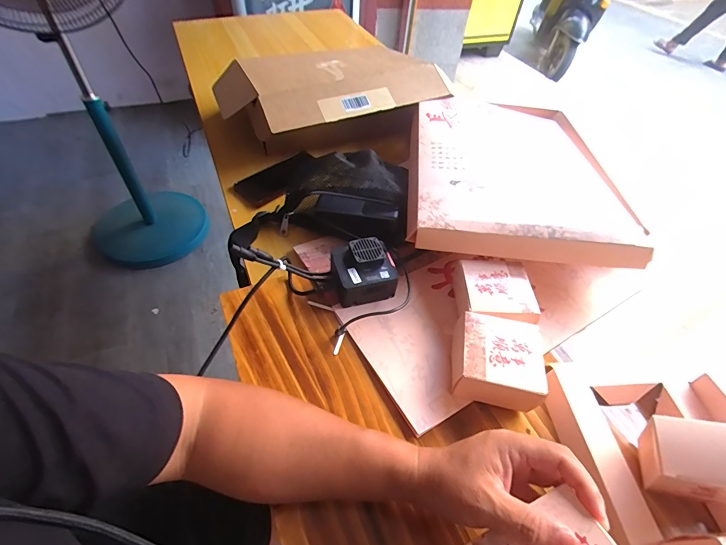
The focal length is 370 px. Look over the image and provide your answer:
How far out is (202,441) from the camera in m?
0.310

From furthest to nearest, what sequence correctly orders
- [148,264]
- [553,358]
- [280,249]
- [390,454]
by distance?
[148,264], [280,249], [553,358], [390,454]

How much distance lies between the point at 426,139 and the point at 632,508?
53.3 centimetres

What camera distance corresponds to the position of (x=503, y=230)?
471 mm

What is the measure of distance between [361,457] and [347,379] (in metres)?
0.124

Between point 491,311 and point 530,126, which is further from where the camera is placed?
point 530,126

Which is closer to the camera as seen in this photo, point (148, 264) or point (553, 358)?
point (553, 358)

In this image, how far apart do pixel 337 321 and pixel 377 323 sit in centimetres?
5.5

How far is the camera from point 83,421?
0.786 feet

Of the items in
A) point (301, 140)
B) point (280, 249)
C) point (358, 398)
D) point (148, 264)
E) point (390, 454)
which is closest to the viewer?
point (390, 454)

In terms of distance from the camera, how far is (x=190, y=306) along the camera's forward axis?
148.6 centimetres

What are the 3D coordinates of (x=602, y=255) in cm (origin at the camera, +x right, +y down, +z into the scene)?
(31.2, -2.2, 47.8)

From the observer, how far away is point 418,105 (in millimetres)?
685

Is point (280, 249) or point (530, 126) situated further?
point (530, 126)

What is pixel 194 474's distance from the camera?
0.318m

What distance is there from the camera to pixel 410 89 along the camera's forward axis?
701 millimetres

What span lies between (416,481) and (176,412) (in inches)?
8.12

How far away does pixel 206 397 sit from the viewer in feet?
1.069

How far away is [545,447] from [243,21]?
5.158 feet

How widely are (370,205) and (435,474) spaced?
1.231ft

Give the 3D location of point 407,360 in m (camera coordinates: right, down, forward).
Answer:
(0.054, 0.106, 0.440)

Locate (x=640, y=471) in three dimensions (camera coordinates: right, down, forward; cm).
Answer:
(29.1, 20.9, 38.4)

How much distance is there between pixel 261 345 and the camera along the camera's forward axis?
45.7cm
